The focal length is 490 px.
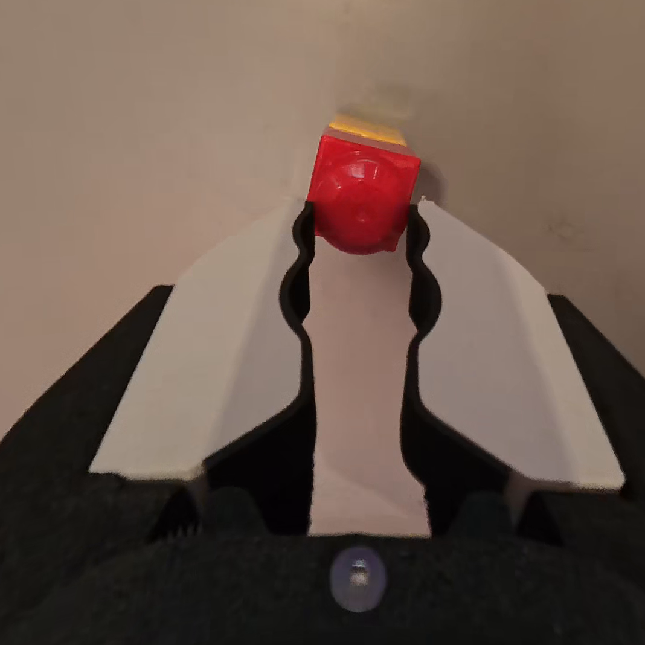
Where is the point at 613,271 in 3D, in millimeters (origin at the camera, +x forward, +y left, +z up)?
(231, -147, 29)

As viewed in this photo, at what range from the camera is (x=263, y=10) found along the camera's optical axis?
189 millimetres

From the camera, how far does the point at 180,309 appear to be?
91mm

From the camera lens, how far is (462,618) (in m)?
0.051

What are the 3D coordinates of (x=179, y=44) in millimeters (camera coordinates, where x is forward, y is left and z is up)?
(199, 62, 124)

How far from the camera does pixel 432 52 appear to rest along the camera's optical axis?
0.621 feet

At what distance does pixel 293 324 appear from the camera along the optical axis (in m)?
0.093

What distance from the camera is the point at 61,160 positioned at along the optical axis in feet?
0.759

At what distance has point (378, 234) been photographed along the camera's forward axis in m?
0.129

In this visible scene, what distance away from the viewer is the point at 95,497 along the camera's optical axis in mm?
67

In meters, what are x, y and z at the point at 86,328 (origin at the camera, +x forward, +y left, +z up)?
(0.278, 0.125, 0.003)

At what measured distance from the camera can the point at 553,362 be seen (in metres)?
0.078
